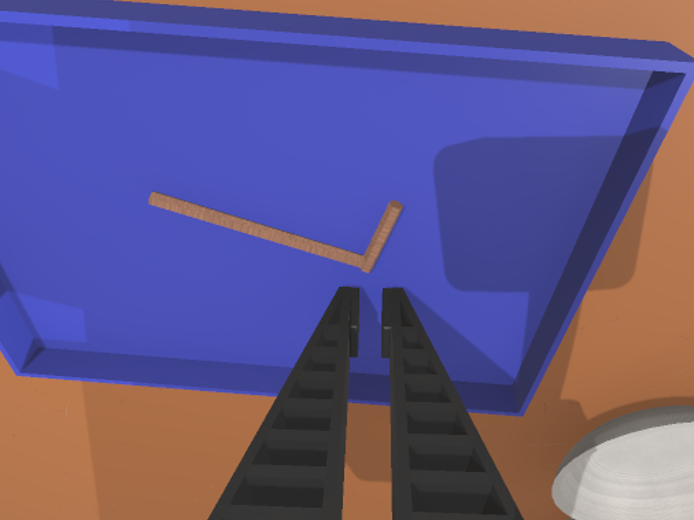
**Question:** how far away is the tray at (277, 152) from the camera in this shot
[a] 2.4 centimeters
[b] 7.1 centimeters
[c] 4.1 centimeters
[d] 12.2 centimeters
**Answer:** d

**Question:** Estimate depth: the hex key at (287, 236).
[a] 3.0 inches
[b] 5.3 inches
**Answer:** b

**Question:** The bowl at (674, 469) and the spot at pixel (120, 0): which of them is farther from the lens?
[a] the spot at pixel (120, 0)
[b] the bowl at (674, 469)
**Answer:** b

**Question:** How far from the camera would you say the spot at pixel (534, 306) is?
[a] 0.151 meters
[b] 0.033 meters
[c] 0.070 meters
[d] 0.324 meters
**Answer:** a

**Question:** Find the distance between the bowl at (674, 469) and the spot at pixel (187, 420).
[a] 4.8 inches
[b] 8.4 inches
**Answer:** b

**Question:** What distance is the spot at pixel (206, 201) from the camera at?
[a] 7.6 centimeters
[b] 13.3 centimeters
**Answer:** b

